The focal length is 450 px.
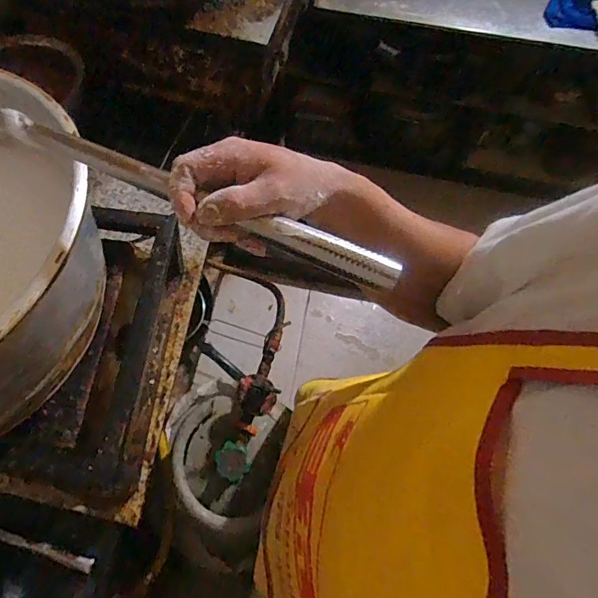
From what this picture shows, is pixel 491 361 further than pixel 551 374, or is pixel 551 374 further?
pixel 491 361

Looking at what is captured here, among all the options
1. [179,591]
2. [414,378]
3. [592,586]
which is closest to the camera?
[592,586]

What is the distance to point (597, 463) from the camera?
0.238 m

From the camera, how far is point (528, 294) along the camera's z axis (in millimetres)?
307

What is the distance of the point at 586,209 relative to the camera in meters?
0.276

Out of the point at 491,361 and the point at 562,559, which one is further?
the point at 491,361

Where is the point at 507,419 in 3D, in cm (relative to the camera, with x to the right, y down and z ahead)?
(10.6, 6.0, 27.9)

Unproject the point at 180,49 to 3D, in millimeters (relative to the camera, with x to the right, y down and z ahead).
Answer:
(-236, -496, 791)

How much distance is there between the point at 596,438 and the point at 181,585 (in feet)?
2.427

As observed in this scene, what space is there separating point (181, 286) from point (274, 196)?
0.495 m

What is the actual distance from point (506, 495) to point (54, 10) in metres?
0.996

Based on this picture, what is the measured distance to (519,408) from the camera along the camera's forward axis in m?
0.276

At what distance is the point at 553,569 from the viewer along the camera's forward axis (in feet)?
0.783

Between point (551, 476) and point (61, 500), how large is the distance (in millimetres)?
587

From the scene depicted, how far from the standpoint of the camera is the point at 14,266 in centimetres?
60.0

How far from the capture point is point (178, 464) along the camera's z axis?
70.3 cm

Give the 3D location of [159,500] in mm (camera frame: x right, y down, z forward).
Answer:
(-248, 333, 797)

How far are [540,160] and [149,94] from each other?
4.880 feet

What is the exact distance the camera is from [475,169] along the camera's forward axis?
188.8 cm

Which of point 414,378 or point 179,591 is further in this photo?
point 179,591

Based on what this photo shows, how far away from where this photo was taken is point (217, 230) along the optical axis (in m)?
0.310

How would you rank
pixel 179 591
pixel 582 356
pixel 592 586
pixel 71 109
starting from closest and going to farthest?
1. pixel 592 586
2. pixel 582 356
3. pixel 179 591
4. pixel 71 109

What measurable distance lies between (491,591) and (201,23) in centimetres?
86.4
